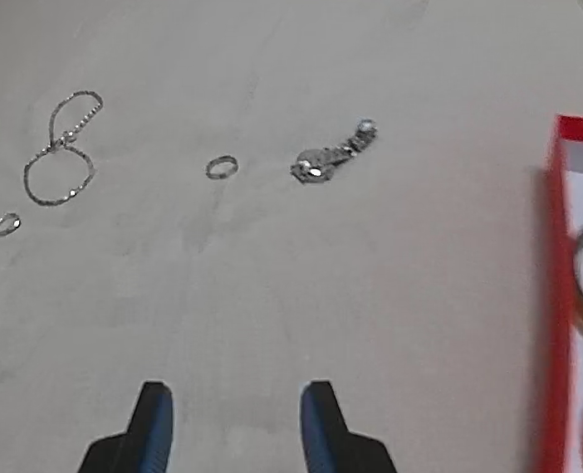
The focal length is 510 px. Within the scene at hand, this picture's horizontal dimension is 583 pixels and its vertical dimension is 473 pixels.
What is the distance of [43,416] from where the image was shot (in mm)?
223

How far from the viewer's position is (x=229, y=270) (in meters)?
0.267

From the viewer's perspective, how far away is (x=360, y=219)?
276mm

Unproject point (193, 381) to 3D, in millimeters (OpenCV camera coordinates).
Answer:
(-45, 67, 228)

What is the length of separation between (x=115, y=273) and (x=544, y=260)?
234 millimetres

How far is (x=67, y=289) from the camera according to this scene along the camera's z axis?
277 mm

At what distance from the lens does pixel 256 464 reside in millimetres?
198

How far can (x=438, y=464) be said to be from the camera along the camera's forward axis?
18.6cm

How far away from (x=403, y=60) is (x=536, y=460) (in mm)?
298

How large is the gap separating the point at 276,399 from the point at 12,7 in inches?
32.52

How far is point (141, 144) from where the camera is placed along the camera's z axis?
0.355 m

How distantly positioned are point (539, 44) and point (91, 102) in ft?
1.265

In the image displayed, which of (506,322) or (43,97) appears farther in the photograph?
(43,97)

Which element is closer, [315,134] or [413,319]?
[413,319]

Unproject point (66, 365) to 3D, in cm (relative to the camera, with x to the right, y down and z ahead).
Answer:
(-11.7, 6.7, 24.3)

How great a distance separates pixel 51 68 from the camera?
48.6 cm

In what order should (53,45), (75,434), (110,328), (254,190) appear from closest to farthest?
(75,434) → (110,328) → (254,190) → (53,45)

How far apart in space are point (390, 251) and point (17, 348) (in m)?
0.212

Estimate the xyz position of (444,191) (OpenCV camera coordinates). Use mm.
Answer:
(87, -26, 280)

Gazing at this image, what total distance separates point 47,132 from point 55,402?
0.847ft

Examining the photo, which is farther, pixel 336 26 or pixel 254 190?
pixel 336 26

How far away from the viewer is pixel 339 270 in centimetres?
25.6

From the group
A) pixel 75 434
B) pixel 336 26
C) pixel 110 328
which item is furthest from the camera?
pixel 336 26
